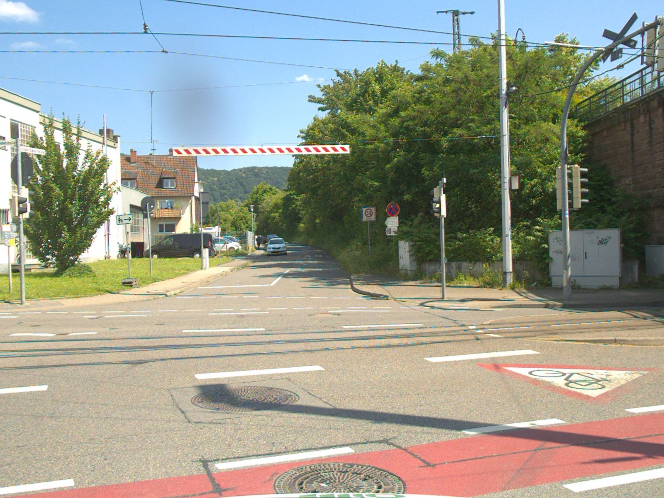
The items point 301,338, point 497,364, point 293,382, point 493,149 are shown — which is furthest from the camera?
point 493,149

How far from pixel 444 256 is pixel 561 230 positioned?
425 cm

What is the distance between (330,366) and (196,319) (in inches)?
280

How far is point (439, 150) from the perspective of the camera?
27690 millimetres

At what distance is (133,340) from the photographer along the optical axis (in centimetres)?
1068

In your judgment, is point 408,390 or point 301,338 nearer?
point 408,390

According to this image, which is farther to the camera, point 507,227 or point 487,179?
point 487,179

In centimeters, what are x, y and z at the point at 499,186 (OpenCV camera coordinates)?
(608, -216, 2458)

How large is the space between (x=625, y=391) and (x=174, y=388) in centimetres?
460

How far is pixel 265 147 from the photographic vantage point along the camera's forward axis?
67.3 feet

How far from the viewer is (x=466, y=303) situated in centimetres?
1858

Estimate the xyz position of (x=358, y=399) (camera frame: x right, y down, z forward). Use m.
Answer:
(0.26, 1.39, 6.54)

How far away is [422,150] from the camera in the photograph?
27.9 meters

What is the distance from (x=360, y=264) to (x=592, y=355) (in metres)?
21.6

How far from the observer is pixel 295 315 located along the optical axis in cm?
1529

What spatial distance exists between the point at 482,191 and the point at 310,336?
1587cm

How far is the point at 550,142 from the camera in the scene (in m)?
22.8

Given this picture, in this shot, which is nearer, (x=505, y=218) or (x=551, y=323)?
(x=551, y=323)

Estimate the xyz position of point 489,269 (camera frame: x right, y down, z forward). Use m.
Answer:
(5.38, 0.69, 23.05)

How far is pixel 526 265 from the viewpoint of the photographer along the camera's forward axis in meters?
22.6

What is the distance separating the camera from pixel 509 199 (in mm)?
21476

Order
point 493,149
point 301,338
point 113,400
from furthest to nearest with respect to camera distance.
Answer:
point 493,149 > point 301,338 > point 113,400

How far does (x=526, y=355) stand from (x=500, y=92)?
14.5m
